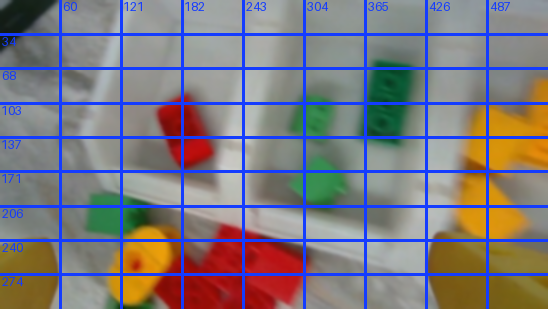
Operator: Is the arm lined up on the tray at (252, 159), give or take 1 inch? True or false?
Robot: false
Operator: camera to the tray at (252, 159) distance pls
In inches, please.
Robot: 10.1 inches
